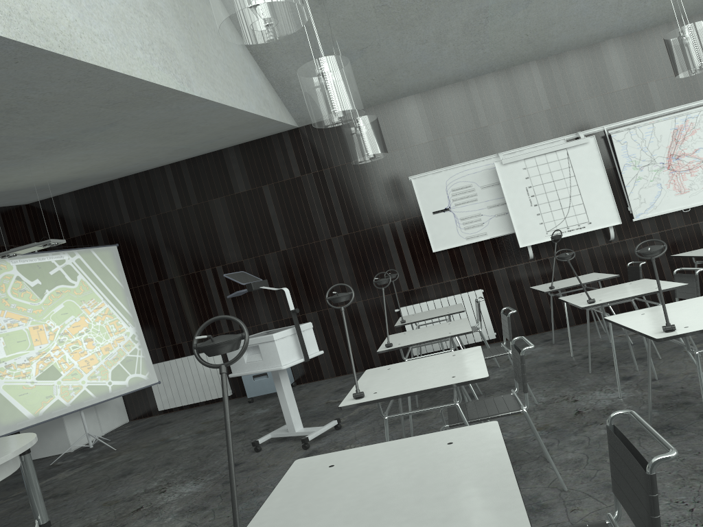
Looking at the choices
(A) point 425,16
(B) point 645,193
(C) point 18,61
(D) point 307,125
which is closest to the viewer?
(C) point 18,61

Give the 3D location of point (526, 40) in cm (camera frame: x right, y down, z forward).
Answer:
(205, -260, 710)

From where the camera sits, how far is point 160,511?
4.09m

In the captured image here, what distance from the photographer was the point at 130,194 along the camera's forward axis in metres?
8.27

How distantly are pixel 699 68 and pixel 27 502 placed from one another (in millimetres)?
6870

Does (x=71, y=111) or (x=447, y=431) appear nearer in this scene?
(x=447, y=431)

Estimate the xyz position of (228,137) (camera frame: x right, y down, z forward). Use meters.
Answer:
(-1.42, -1.46, 7.07)

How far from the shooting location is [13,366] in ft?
20.4

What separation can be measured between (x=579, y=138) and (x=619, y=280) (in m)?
1.78

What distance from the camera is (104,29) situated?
3.16m

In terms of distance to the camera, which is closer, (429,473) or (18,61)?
(429,473)

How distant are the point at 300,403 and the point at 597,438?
384cm

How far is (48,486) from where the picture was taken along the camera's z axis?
561cm

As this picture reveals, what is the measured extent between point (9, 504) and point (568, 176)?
663 cm

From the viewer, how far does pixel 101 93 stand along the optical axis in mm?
3510

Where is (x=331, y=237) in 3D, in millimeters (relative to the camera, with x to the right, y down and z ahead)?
(-261, -332, 7848)

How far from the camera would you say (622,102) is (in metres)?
7.33

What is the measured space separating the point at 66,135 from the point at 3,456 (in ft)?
7.71

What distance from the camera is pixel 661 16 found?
7.14m

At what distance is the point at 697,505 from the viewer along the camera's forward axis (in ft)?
8.11

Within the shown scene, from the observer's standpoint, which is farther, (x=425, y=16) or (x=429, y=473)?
(x=425, y=16)

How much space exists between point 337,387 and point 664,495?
4.79m

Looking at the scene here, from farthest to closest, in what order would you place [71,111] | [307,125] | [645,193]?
[307,125], [645,193], [71,111]
